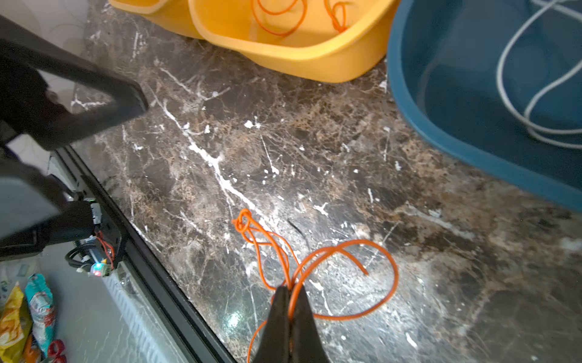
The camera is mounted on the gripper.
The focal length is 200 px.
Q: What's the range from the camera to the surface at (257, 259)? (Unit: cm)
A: 20.5 centimeters
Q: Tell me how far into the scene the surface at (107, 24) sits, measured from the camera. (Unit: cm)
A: 36.9 centimeters
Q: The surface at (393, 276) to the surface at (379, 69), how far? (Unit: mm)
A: 145 millimeters
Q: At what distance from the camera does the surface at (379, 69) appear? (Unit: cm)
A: 15.4 centimeters
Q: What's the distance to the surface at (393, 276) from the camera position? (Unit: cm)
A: 14.8 centimeters
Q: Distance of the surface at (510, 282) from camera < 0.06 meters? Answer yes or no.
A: no
